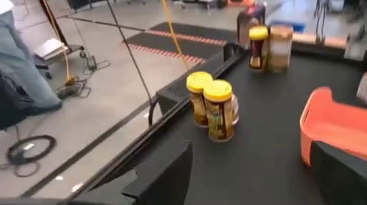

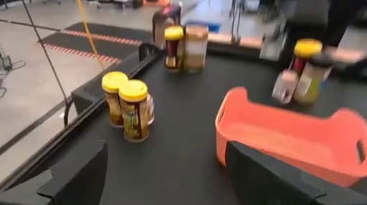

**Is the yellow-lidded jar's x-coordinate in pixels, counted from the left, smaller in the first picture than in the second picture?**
no

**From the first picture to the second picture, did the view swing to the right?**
yes

